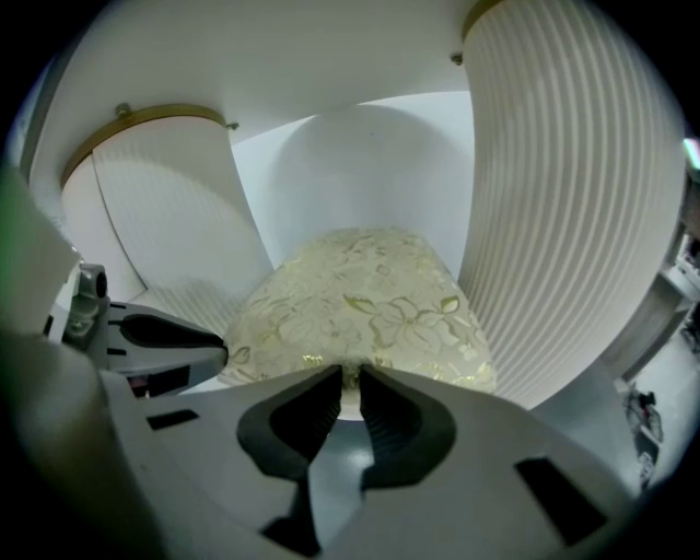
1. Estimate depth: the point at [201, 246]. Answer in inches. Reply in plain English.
Relative to the camera, the point at [201, 246] sits at a depth of 8.1 inches.
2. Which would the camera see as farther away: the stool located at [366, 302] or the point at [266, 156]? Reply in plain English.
Depth comparison of the stool located at [366, 302] and the point at [266, 156]: the farther is the point at [266, 156].
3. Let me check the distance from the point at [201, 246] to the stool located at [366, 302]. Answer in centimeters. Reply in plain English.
Measured point to point, the point at [201, 246] and the stool located at [366, 302] are 27.3 centimeters apart.
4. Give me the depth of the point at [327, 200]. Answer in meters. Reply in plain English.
Relative to the camera, the point at [327, 200] sits at a depth of 0.472 meters.
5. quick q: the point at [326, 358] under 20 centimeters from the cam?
yep
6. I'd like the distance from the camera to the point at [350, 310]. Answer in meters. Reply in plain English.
The camera is separated from the point at [350, 310] by 0.133 meters.
